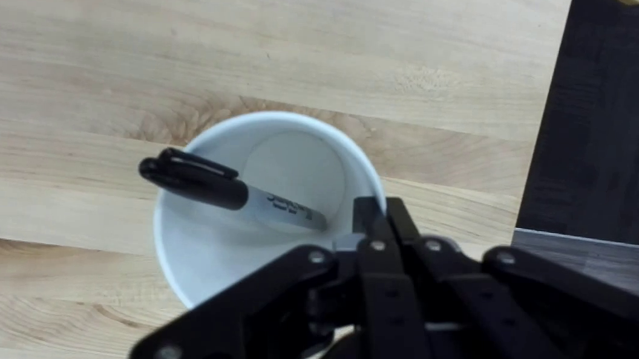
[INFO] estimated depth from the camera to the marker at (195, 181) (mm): 152
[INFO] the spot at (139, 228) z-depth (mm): 320
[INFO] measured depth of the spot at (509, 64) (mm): 339
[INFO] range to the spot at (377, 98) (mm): 329
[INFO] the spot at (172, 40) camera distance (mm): 301
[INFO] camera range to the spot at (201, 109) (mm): 312
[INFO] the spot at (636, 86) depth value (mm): 1303
